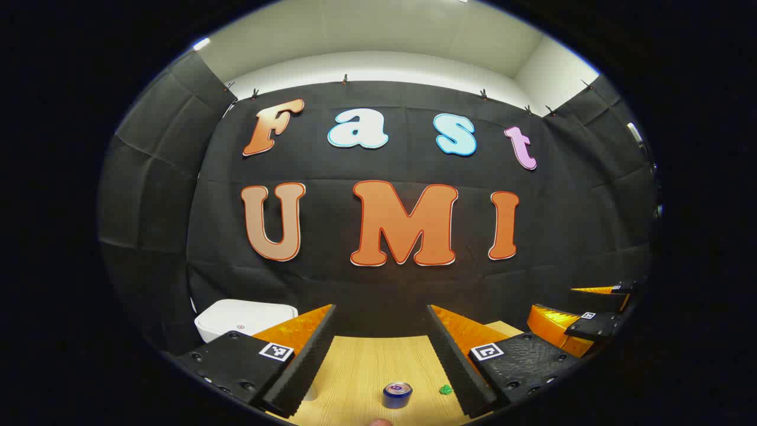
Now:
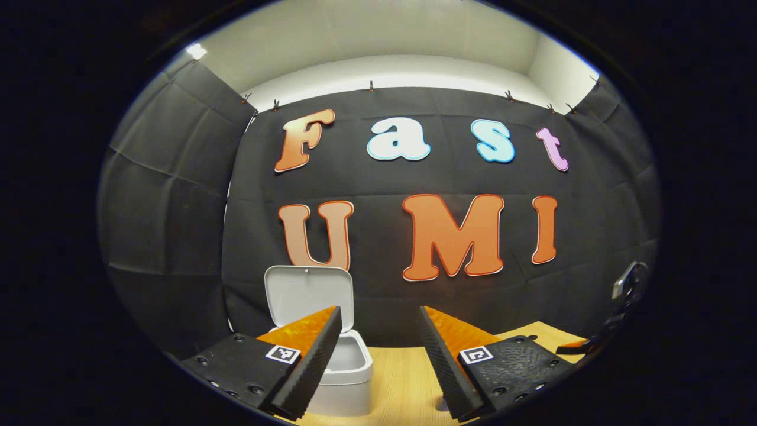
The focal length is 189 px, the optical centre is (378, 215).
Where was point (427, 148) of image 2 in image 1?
[385, 137]
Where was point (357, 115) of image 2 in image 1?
[325, 105]
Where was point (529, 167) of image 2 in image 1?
[491, 163]
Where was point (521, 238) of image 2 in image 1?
[476, 232]
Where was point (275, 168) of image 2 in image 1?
[243, 152]
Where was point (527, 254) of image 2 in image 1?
[482, 249]
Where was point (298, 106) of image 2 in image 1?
[274, 96]
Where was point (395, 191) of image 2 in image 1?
[349, 177]
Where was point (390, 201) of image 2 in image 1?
[343, 186]
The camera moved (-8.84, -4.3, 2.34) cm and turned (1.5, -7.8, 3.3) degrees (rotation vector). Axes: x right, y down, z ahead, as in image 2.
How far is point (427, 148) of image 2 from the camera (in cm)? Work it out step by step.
In image 1: (385, 137)
Lens distortion: too large to triangulate
Depth by eye ≈ 71.5 cm
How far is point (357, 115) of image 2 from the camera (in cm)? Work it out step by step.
In image 1: (325, 105)
Lens distortion: too large to triangulate
Depth by eye ≈ 81.7 cm
